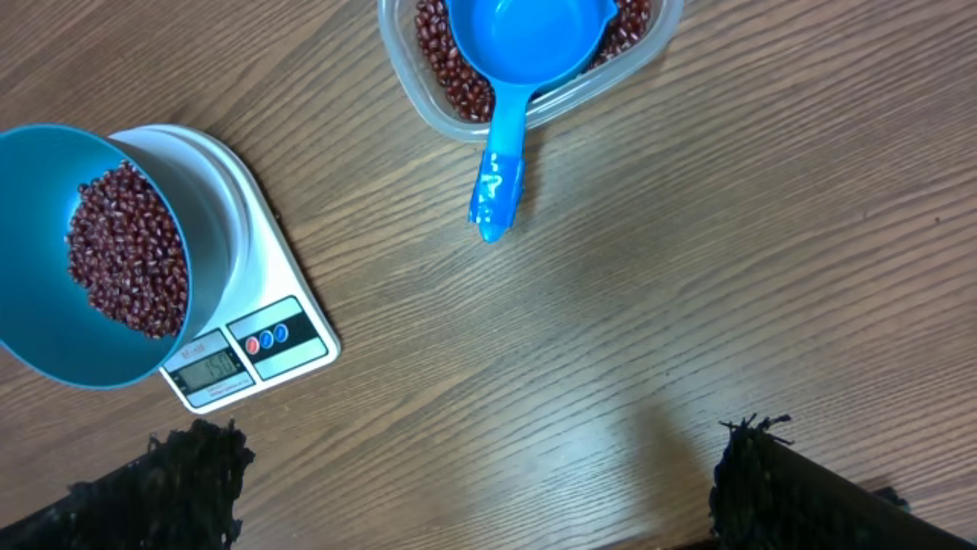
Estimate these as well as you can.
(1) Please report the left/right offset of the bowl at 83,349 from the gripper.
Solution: 28.4 cm left
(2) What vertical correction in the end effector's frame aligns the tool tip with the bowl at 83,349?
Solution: 12.2 cm down
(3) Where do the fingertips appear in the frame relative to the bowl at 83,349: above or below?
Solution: below
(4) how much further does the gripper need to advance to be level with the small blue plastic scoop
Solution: 25.7 cm
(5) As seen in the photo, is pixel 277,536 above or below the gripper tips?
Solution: below
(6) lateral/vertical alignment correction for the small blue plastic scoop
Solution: 2.4 cm right, 7.5 cm up
